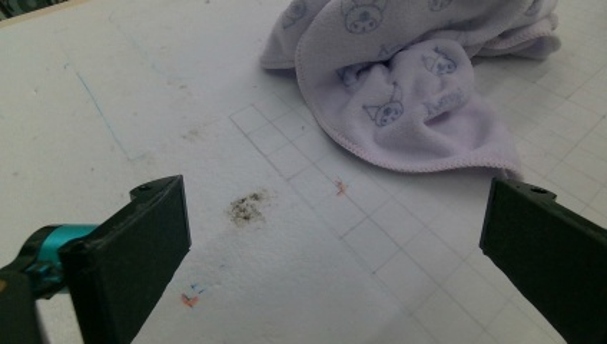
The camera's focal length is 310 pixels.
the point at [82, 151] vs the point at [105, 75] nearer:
point at [82, 151]
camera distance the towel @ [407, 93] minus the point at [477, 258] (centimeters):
3.7
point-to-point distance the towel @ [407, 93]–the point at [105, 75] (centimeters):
24.0
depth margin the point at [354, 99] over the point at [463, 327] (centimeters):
6.7
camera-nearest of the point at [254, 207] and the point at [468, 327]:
point at [468, 327]
